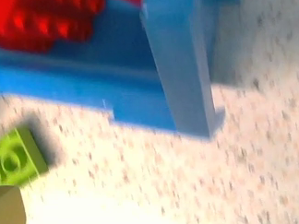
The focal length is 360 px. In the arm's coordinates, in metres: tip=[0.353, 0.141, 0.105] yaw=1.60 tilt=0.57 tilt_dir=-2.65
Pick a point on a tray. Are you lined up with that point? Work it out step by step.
Tray: pixel (180, 29)
Spot straight below the gripper: (219, 145)
Offset right in the image ≈ 0.007 m, after correcting for the viewing angle (in raw pixels, the point is left of the landing spot)
Offset up in the image ≈ 0.043 m
Image right, in the arm's axes = (cos(yaw), sin(yaw)) = (cos(1.60), sin(1.60)) = (-0.029, 1.000)
Image up, in the arm's axes = (-sin(yaw), cos(yaw)) = (-1.000, -0.029)
Move = offset right × image right + offset up × image up = 0.007 × (-0.029, 1.000) + 0.043 × (-1.000, -0.029) = (-0.043, 0.006) m
Target = tip + move = (0.353, 0.141) + (-0.043, 0.006) = (0.310, 0.147) m
Distance to move = √((-0.043)² + 0.006²) = 0.043 m
Lined up (within 0.02 m)? 0.043 ≥ 0.02, so no
